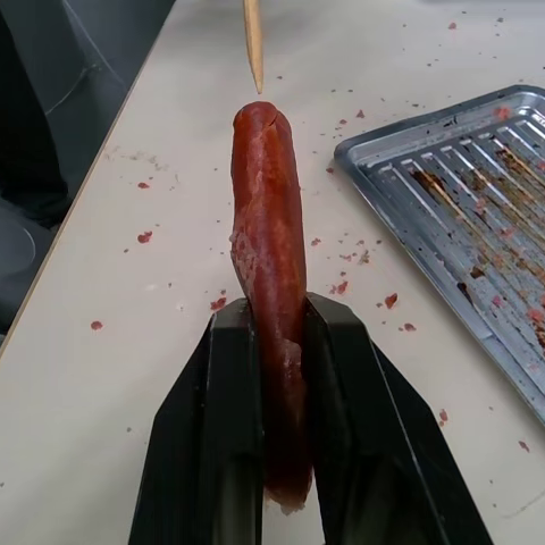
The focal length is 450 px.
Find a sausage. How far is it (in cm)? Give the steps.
Pixel: (268, 246)
Edges: (257, 102), (285, 508)
Size in pixels = √((285 - 257)² + (508 - 102)²) = 407 px
Physical size ≈ 8.8 cm
Distance from the camera = focal length × physical size / size in pixels = 450 × 8.8 / 407 = 9.7 cm
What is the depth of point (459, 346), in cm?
17.3
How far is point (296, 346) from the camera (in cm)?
8.0
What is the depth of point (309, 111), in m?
0.268
